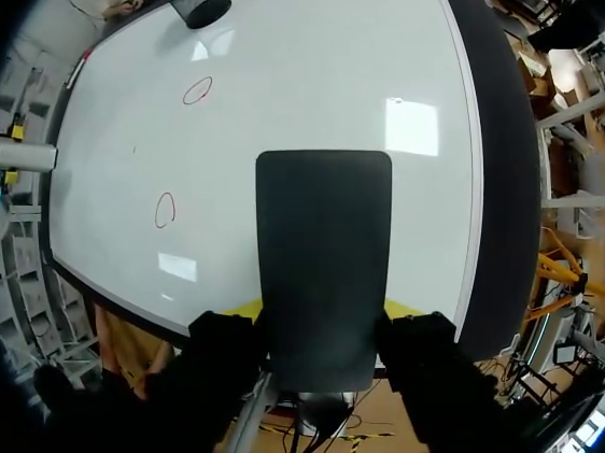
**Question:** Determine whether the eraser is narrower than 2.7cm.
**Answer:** No

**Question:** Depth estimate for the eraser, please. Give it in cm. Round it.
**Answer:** 8cm

